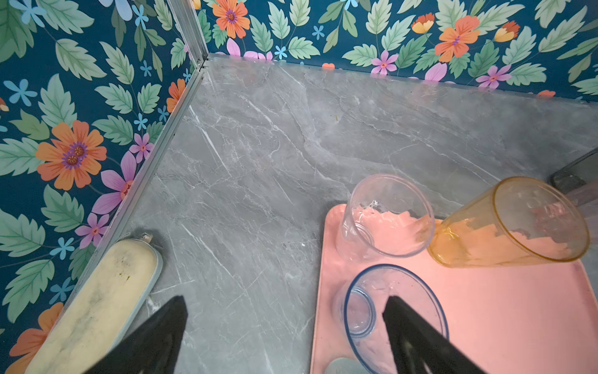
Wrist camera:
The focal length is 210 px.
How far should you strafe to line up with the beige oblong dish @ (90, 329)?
24.5 centimetres to the left
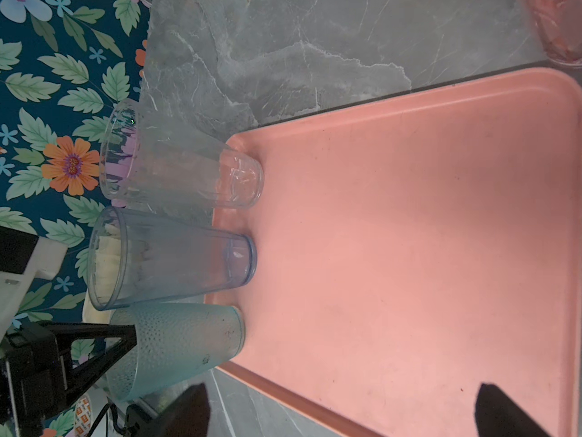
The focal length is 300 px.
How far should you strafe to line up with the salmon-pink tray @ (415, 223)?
6.5 centimetres to the right
